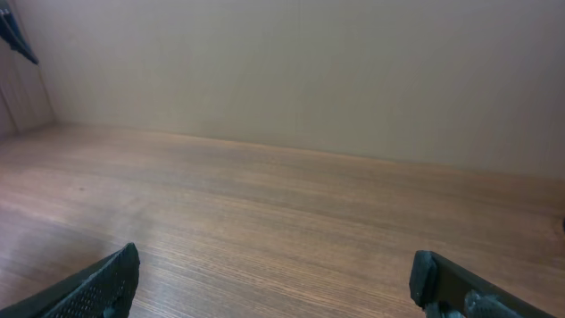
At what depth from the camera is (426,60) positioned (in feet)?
1.689

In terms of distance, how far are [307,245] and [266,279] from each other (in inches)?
2.95

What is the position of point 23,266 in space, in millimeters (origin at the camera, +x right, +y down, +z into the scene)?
(-319, 133, 350)

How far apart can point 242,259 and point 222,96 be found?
0.438 metres

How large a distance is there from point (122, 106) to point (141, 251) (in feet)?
1.898

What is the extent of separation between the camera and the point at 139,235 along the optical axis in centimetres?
40.0

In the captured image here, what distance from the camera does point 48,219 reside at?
1.432 feet

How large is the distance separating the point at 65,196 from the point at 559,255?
729mm

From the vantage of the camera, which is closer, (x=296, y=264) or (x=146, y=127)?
(x=296, y=264)

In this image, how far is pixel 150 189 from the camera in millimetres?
512

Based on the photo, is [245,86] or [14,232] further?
[245,86]

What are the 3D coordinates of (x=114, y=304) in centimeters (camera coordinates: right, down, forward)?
(-4.8, 4.2, 8.2)

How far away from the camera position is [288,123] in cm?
65.6

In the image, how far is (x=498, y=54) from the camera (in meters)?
0.476

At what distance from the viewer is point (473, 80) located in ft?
1.649

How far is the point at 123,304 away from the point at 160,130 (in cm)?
77.9

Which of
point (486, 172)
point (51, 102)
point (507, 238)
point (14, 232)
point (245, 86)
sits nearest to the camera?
point (507, 238)

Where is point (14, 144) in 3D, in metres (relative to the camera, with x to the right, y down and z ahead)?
(-0.691, -0.038, 0.731)

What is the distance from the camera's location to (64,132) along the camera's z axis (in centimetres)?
81.2

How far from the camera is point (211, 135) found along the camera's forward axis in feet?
2.436

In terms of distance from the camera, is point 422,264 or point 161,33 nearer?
point 422,264

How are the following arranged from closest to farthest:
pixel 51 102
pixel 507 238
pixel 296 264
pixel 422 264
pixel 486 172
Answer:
pixel 422 264 → pixel 296 264 → pixel 507 238 → pixel 486 172 → pixel 51 102

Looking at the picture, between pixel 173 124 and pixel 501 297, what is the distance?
79.4 centimetres
